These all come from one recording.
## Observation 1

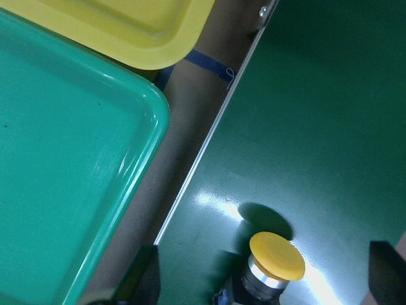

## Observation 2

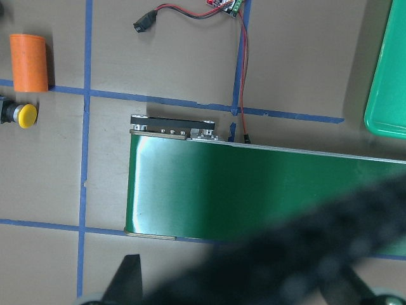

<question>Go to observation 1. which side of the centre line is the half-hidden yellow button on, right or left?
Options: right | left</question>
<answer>right</answer>
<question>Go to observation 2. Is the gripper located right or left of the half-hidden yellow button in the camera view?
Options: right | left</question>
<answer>right</answer>
